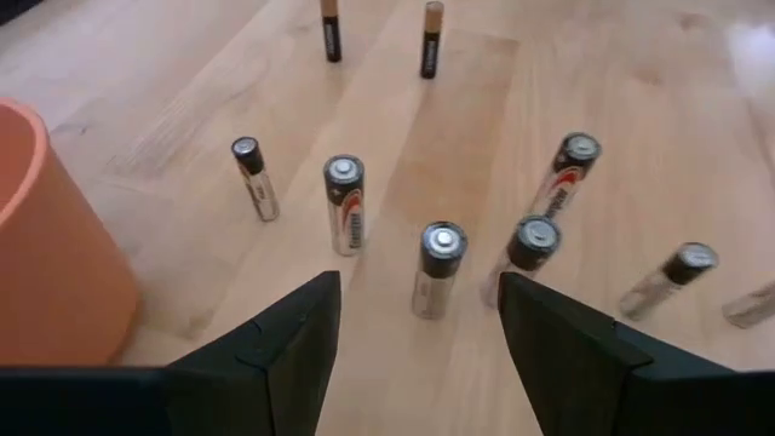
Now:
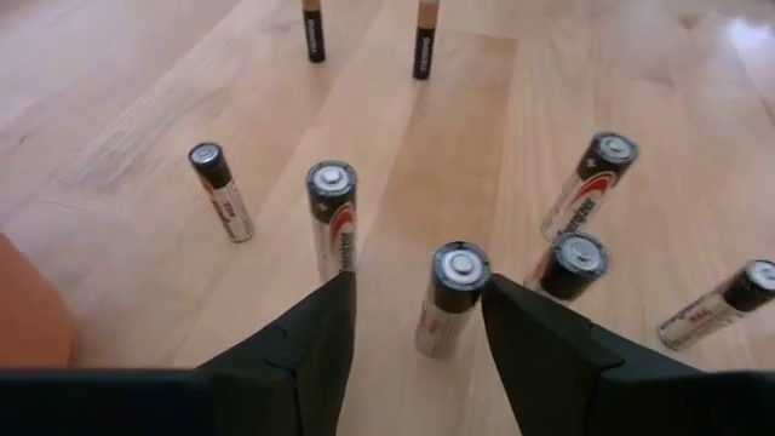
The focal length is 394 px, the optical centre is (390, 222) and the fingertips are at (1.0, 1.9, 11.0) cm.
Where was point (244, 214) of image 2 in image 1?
[272, 197]
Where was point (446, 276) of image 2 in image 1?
[431, 247]
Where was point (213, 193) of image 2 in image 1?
[249, 178]
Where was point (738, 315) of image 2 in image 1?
[676, 288]
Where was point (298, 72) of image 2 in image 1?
[317, 70]
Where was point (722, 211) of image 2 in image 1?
[690, 202]
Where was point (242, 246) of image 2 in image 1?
[269, 224]
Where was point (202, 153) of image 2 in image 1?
[242, 145]
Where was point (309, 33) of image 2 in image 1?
[327, 36]
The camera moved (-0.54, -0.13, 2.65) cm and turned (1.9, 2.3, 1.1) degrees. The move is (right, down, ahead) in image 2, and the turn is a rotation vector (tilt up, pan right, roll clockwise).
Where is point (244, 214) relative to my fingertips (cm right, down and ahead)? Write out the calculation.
Match in image 1: (272, 197)
Lens distortion: small
With the camera's turn undone = (272, 197) rotated by (-1.9, -2.3, -1.1) degrees = (254, 212)
Shift in x = 254 - 244 = 10 px
Pixels from centre = 254 - 390 = -136 px
Depth = (focal length * move right - pixels from centre * move ahead) / shift = (394 * (-0.54) - (-136) * 2.65) / 10 = (-212.76 - (-360.4)) / 10 = 147.64 / 10 = 14.8 cm
Right of the camera = (x - centre x) * depth / focal length = (244 - 390) * 14.8 / 394 = -5.5 cm
Down from the camera = (y - centre y) * depth / focal length = (214 - 222) * 14.8 / 394 = -0.3 cm
Offset = (right, down, depth) - fingertips = (-5.5, -0.3, 14.8) - (1.0, 1.9, 11.0) = (-6.5, -2.2, 3.8) cm
Would the fingertips close on that exact spot? no
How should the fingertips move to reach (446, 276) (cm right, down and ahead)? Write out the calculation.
Match in image 1: (431, 247)
Lens distortion: small
With the camera's turn undone = (431, 247) rotated by (-1.9, -2.3, -1.1) degrees = (416, 259)
Shift in x = 416 - 446 = -30 px
Pixels from centre = 416 - 390 = 26 px
Depth = (focal length * move right - pixels from centre * move ahead) / shift = (394 * (-0.54) - 26 * 2.65) / (-30) = (-212.76 - 68.9) / (-30) = -281.66 / (-30) = 9.4 cm
Right of the camera = (x - centre x) * depth / focal length = (446 - 390) * 9.4 / 394 = 1.3 cm
Down from the camera = (y - centre y) * depth / focal length = (276 - 222) * 9.4 / 394 = 1.3 cm
Offset = (right, down, depth) - fingertips = (1.3, 1.3, 9.4) - (1.0, 1.9, 11.0) = (0.3, -0.6, -1.6) cm
Would the fingertips close on that exact spot? maybe
